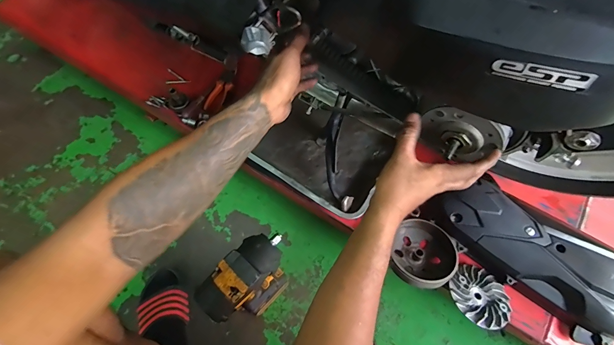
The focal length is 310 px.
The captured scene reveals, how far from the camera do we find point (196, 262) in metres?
0.791

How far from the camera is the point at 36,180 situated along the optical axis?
0.929 metres

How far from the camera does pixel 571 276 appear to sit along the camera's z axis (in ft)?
1.737

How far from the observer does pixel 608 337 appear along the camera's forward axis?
52.3cm

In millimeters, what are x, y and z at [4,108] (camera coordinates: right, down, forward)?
(-1010, -215, 1033)

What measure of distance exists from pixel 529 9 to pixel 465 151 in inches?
9.54

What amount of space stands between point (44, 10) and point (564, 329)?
5.598 ft

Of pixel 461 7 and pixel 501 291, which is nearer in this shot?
pixel 461 7

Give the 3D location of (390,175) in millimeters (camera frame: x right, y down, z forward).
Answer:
(103, 4, 380)

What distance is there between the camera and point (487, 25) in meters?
0.227

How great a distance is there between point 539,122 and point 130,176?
0.390 metres

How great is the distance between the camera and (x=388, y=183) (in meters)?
0.378

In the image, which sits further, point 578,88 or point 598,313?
point 598,313

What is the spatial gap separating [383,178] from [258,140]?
0.550ft

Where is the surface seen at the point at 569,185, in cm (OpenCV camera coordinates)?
(46.5, 2.2, 54.7)

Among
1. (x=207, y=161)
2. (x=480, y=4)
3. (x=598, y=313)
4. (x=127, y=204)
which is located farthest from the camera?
(x=598, y=313)

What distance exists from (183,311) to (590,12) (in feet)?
2.701

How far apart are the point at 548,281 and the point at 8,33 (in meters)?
1.927

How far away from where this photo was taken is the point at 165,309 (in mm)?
704

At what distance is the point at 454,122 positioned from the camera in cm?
40.6

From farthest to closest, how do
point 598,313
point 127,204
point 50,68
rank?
point 50,68, point 598,313, point 127,204

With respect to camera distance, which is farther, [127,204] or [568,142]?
[568,142]

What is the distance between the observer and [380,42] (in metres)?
0.304
